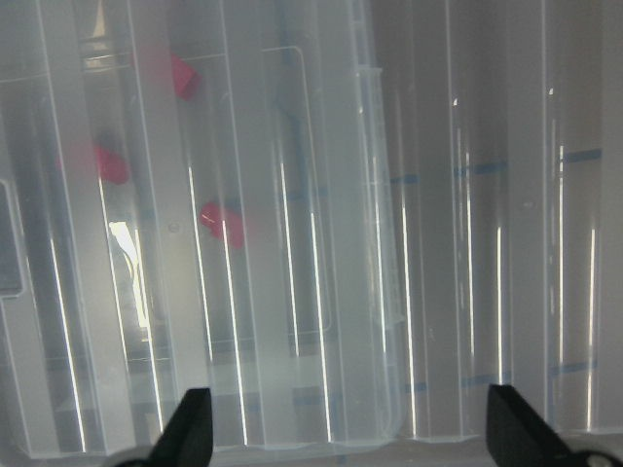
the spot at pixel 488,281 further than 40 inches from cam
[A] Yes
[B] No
B

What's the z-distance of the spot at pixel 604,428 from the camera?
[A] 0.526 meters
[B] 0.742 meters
A

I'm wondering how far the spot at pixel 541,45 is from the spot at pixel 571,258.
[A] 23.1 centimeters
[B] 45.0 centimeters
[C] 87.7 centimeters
A

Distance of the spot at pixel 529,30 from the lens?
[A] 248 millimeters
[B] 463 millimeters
B

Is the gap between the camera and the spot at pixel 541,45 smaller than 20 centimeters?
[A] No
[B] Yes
A

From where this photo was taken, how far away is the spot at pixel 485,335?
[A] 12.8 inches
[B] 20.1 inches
B

